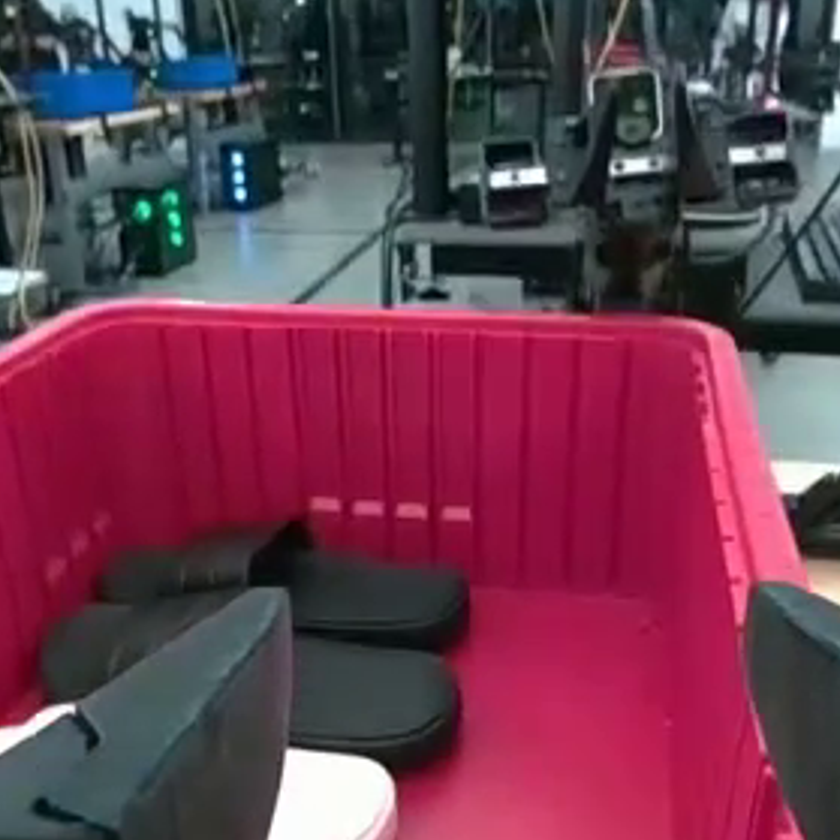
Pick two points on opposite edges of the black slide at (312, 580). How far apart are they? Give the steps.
True span ≈ 23.8 cm
Edges: (140, 551), (466, 606)
Span in the image = √((466 - 140)² + (606 - 551)²) = 331 px
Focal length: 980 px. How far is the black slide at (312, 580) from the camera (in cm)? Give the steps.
Depth = focal length · true span / span in the image = 980 · 23.8 / 331 = 70.5 cm
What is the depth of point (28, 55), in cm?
427.5
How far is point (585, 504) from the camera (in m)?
0.68
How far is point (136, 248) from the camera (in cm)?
465.4
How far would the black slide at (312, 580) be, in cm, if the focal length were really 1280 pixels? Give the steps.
Depth = focal length · true span / span in the image = 1280 · 23.8 / 331 = 92.0 cm
